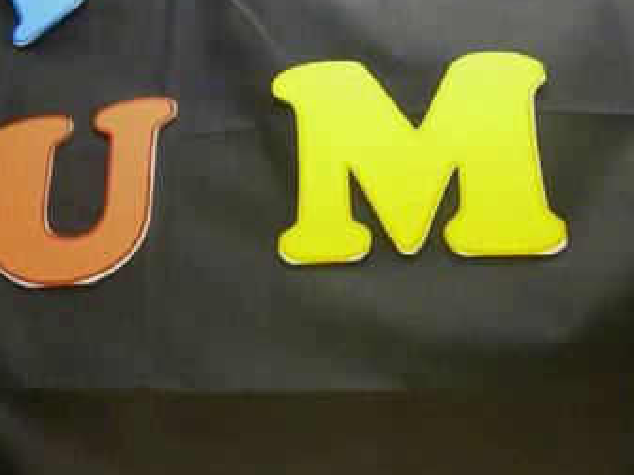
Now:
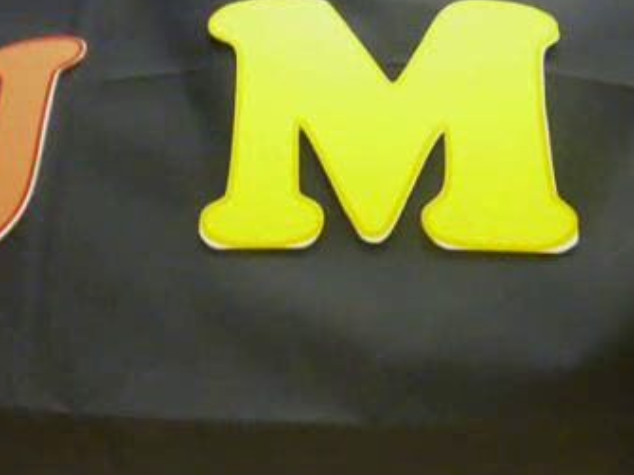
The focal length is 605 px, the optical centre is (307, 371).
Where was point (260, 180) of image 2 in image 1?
[321, 211]
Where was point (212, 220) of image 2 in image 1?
[288, 243]
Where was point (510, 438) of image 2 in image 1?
[524, 399]
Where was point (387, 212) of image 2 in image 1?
[417, 231]
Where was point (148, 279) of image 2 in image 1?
[241, 288]
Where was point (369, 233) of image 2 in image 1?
[405, 247]
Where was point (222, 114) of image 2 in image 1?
[289, 161]
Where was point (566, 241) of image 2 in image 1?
[557, 244]
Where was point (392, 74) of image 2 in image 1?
[416, 122]
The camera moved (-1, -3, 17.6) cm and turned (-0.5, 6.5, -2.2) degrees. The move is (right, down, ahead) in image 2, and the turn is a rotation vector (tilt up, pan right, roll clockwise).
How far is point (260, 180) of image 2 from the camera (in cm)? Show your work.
In image 1: (321, 211)
Lens distortion: too large to triangulate
Estimated depth: about 50.5 cm
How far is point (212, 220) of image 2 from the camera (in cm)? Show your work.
In image 1: (288, 243)
Lens distortion: too large to triangulate
Estimated depth: about 50.6 cm
